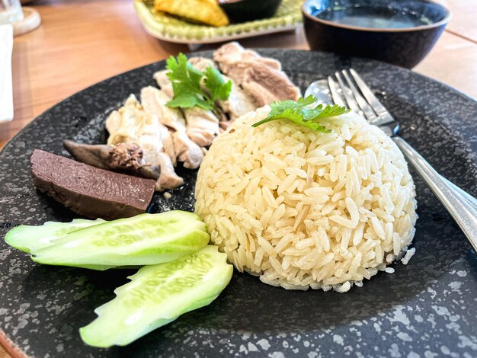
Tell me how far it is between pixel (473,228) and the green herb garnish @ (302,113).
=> 0.094 m
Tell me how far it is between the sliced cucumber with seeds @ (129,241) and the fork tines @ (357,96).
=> 0.193 m
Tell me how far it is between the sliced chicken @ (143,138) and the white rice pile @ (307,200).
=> 0.125 m
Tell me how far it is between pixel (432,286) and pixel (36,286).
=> 0.170 m
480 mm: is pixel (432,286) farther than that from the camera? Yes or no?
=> No
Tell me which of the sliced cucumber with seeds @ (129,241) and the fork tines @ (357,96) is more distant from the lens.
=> The fork tines
